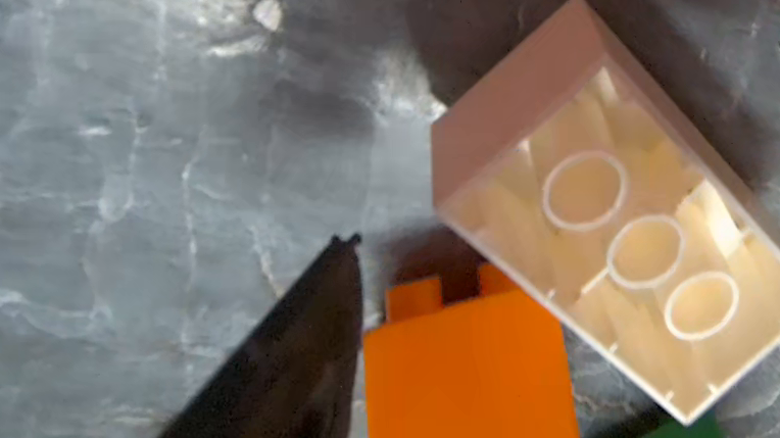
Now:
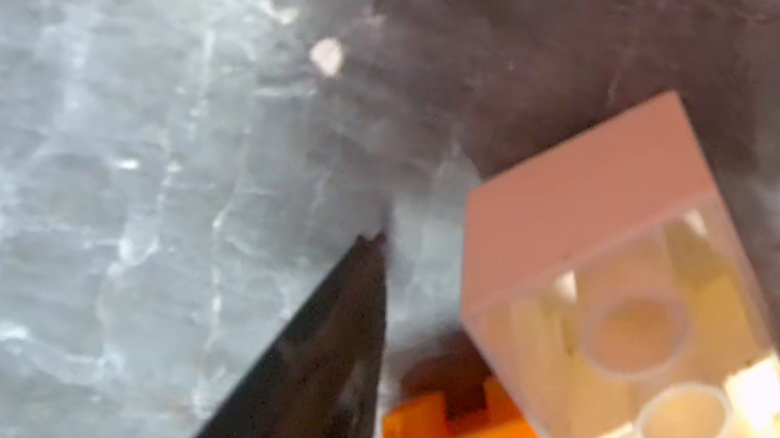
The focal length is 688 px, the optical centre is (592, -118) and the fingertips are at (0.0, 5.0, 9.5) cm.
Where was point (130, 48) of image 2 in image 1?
[91, 26]
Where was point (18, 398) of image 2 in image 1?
[19, 358]
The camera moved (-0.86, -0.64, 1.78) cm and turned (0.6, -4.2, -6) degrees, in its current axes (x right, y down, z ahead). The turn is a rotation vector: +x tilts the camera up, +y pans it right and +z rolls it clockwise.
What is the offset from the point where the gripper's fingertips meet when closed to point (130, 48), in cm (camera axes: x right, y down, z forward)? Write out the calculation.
Same point in image 1: (91, 26)
Lens distortion: small
Without the rotation = (91, 26) rotated by (-0.6, 4.2, 6) degrees = (152, -22)
Shift in y = -22 - 48 = -70 px
Pixels from centre = -22 - (-118) = 96 px
Depth = (focal length * move down - pixels from centre * move ahead) / shift = (688 * (-0.64) - 96 * 1.78) / (-70) = (-440.32 - 170.88) / (-70) = -611.2 / (-70) = 8.7 cm
Right of the camera = (x - centre x) * depth / focal length = (130 - 592) * 8.7 / 688 = -5.8 cm
Down from the camera = (y - centre y) * depth / focal length = (48 - (-118)) * 8.7 / 688 = 2.1 cm
Offset = (right, down, depth) - fingertips = (-5.8, 2.1, 8.7) - (0.0, 5.0, 9.5) = (-5.8, -2.9, -0.8) cm
Would the fingertips close on that exact spot? no
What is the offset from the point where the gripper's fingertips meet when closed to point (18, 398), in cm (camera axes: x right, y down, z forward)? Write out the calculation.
Same point in image 1: (19, 358)
Lens distortion: small
Without the rotation = (19, 358) rotated by (-0.6, 4.2, 6) degrees = (53, 284)
Shift in y = 284 - 398 = -114 px
Pixels from centre = 284 - (-118) = 402 px
Depth = (focal length * move down - pixels from centre * move ahead) / shift = (688 * (-0.64) - 402 * 1.78) / (-114) = (-440.32 - 715.56) / (-114) = -1155.88 / (-114) = 10.1 cm
Right of the camera: about -8.5 cm
Down from the camera: about 7.1 cm
Offset = (right, down, depth) - fingertips = (-8.5, 7.1, 10.1) - (0.0, 5.0, 9.5) = (-8.5, 2.1, 0.6) cm
Would the fingertips close on that exact spot? no
